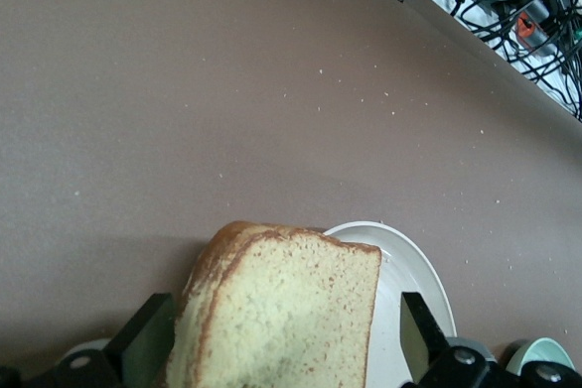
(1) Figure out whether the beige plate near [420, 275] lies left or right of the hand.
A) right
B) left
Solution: A
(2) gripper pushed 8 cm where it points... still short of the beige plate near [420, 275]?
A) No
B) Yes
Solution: B
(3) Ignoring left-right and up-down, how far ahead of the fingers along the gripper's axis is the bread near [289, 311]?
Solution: 0.9 cm
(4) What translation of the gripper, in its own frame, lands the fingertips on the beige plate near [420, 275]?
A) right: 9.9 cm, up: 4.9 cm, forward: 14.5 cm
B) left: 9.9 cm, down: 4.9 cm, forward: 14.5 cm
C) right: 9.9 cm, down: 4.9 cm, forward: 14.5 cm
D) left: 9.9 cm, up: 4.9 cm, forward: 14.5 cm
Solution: C
